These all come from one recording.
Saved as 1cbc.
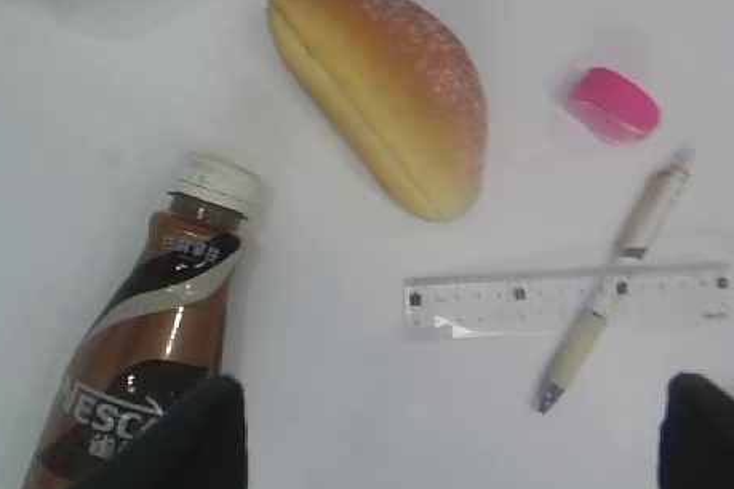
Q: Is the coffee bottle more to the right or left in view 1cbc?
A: left
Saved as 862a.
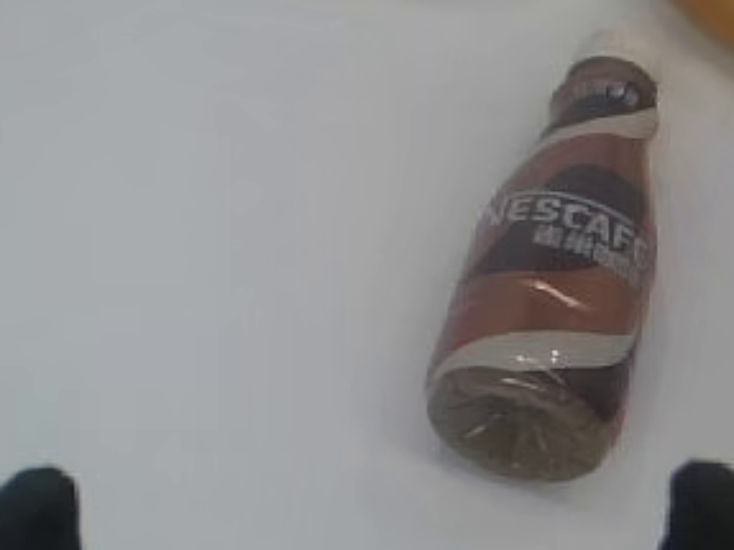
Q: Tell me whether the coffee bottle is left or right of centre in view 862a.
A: right
